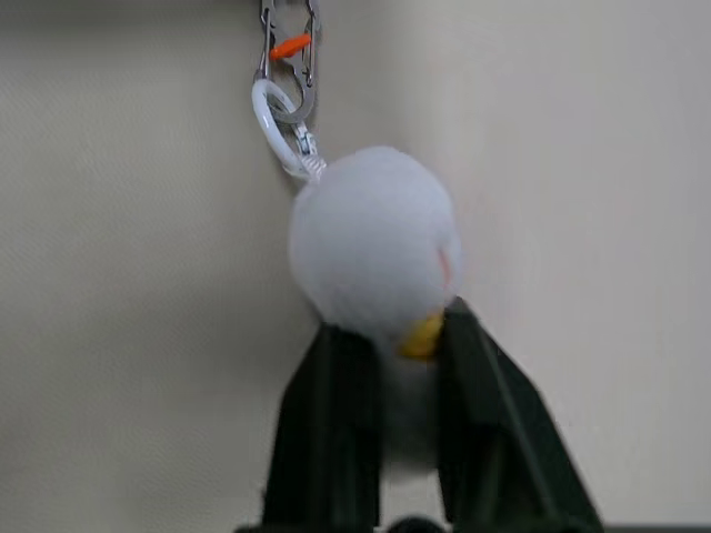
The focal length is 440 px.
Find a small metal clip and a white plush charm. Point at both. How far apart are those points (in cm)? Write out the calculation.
Small metal clip: at (292, 67), depth ≈ 10.3 cm
White plush charm: at (373, 238), depth ≈ 7.2 cm
Difference across the image ≈ 4.6 cm
Depth difference = 10.3 - 7.2 = 3.1 cm
Straight-line distance = sqrt(difference across the image^2 + depth difference^2) = sqrt(4.6^2 + 3.1^2) = 5.5 cm
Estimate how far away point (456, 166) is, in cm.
12.4
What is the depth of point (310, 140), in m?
0.10
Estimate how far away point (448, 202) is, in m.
0.08
